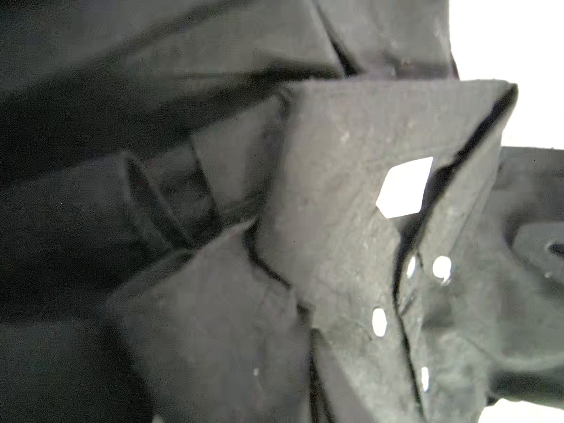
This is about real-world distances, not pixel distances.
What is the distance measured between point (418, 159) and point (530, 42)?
22.9 centimetres

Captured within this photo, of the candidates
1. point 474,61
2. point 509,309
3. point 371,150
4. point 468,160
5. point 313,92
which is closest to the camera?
point 313,92

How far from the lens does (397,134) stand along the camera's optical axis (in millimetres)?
93

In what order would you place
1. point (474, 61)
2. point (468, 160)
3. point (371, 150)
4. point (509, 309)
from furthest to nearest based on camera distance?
point (474, 61) > point (509, 309) > point (468, 160) > point (371, 150)

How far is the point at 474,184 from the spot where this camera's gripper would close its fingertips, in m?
0.14

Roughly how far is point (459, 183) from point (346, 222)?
7.9 centimetres

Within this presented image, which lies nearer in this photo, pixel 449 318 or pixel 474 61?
pixel 449 318

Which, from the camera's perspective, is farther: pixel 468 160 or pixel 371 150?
pixel 468 160

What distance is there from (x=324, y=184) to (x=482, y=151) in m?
0.11

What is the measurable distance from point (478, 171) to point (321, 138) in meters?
0.12

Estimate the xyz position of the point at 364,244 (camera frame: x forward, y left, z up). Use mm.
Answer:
(106, -35, -13)

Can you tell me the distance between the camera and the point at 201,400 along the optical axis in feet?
0.17

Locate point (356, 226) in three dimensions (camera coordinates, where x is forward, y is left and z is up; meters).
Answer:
(0.098, -0.029, -0.006)

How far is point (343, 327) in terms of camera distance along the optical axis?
107 mm

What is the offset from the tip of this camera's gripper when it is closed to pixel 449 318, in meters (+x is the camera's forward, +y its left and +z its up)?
(0.066, -0.114, -0.015)

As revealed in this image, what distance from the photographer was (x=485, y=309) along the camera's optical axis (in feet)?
0.53

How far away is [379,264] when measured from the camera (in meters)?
0.12

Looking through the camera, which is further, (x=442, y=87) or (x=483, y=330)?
(x=483, y=330)

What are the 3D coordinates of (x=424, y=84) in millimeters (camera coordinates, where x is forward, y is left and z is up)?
(90, -52, 44)

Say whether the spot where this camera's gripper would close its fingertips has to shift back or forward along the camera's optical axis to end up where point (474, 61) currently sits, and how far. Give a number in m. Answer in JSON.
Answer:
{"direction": "forward", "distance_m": 0.088}

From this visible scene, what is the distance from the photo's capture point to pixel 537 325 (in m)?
0.15

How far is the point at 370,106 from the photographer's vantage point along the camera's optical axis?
79 mm

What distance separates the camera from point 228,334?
0.198 feet

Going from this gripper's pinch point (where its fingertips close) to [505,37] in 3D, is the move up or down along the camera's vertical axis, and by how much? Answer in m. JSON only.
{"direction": "up", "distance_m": 0.180}

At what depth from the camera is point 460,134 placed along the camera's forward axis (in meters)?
0.12

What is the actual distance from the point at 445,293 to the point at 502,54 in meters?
0.19

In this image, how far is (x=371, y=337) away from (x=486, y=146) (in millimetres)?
112
